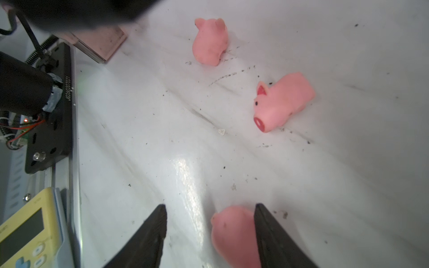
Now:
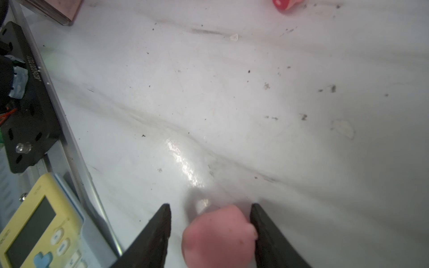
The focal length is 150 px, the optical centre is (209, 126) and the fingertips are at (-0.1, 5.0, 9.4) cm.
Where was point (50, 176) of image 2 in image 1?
[50, 191]
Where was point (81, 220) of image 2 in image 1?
[60, 242]
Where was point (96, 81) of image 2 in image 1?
[109, 120]
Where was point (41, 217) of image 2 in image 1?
[33, 226]
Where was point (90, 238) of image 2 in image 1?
[62, 262]
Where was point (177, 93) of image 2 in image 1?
[165, 159]
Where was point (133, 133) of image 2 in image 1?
[122, 179]
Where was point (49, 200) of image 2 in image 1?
[42, 214]
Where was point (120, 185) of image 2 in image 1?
[99, 220]
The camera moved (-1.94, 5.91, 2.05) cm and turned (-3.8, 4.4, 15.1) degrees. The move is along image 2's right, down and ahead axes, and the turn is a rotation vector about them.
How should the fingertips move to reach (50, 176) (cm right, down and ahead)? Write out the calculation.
Match in image 1: (50, 191)
Lens distortion: small
Without the rotation = (50, 191) rotated by (3.8, -4.4, -15.1) degrees = (53, 226)
Disparity in y = 226 − 176 = 50 px
Pixels from centre = 226 − 126 = 100 px
Depth = (focal length × move down − pixels from centre × move ahead) / disparity = (150 × 5.91 − 100 × 2.05) / 50 = (886.5 − 205) / 50 = 681.5 / 50 = 13.6 cm
Right of the camera ≈ -14.3 cm
Down from the camera ≈ 4.3 cm
From the fingertips = (right, down, depth) − fingertips = (-14.3, 4.3, 13.6) − (-0.1, 5.0, 9.4) = (-14.2, -0.7, 4.2) cm
Between the fingers? no
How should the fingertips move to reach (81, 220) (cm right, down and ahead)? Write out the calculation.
Match in image 1: (60, 242)
Lens distortion: small
Without the rotation = (60, 242) rotated by (3.8, -4.4, -15.1) degrees = (81, 270)
Disparity in y = 270 − 220 = 50 px
Pixels from centre = 270 − 126 = 144 px
Depth = (focal length × move down − pixels from centre × move ahead) / disparity = (150 × 5.91 − 144 × 2.05) / 50 = (886.5 − 295.2) / 50 = 591.3 / 50 = 11.8 cm
Right of the camera ≈ -10.0 cm
Down from the camera ≈ 7.0 cm
From the fingertips = (right, down, depth) − fingertips = (-10.0, 7.0, 11.8) − (-0.1, 5.0, 9.4) = (-9.9, 2.0, 2.4) cm
Between the fingers? no
